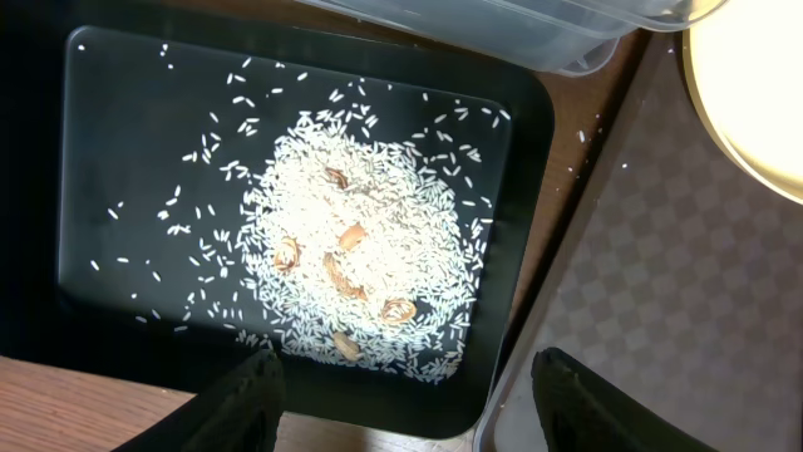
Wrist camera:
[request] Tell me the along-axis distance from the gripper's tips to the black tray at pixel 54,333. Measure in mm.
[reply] The black tray at pixel 54,333 is 113 mm ahead.
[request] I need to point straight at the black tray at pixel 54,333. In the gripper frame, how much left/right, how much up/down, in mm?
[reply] You'd move 205 mm to the left and 88 mm down.
